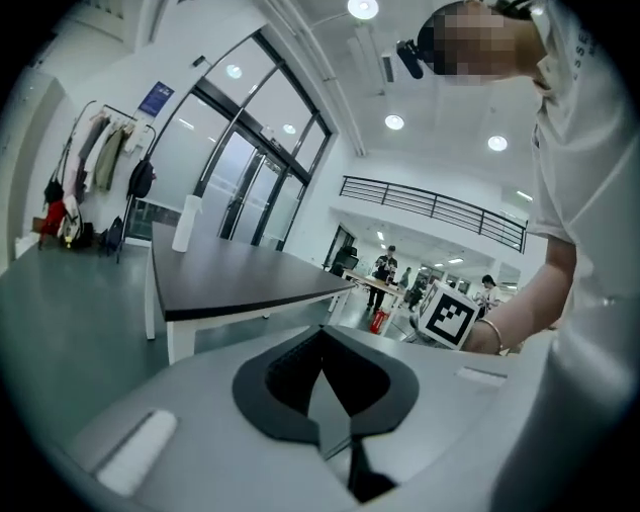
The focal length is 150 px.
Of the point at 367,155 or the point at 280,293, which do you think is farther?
the point at 367,155

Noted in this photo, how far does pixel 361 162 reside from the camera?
16.107ft

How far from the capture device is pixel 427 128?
121.54 inches

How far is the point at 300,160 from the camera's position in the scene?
11.989ft

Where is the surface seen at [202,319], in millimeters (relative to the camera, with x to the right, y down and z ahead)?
(-231, 126, 247)

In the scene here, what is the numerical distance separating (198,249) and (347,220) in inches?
235.01

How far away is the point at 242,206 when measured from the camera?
9.259ft

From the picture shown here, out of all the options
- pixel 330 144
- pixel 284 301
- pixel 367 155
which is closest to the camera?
pixel 284 301

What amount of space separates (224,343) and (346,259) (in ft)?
8.54

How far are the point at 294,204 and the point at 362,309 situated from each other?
3.26m

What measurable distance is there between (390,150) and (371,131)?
939mm

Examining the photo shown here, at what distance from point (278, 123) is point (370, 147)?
3.59 m

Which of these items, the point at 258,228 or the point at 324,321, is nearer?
the point at 324,321

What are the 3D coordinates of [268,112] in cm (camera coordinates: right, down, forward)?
(-106.4, -292.5, 232.7)

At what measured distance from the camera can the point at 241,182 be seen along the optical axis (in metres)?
2.61

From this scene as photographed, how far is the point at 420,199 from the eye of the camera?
3.89 meters

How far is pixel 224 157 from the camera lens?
2141 millimetres

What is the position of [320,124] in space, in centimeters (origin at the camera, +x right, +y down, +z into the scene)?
(-0.5, -383.2, 362.6)

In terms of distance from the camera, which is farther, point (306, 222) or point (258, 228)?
point (306, 222)

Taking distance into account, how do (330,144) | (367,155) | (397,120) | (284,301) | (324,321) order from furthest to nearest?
(367,155) > (330,144) > (397,120) > (324,321) > (284,301)

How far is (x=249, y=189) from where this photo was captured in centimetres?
280.1

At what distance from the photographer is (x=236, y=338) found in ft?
3.50

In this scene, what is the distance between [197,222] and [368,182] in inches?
191.96
